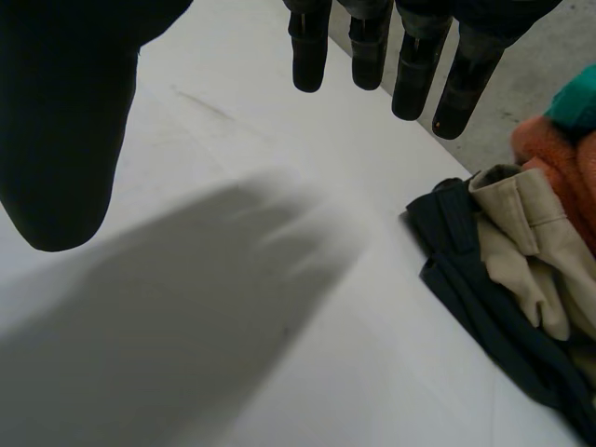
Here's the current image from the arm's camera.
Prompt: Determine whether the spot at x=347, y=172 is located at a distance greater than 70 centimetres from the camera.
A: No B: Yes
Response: A: No

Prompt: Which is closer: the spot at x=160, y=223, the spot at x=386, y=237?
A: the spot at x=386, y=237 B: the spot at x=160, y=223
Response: B: the spot at x=160, y=223

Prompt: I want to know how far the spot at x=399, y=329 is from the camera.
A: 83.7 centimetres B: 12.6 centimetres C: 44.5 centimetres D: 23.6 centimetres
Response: D: 23.6 centimetres

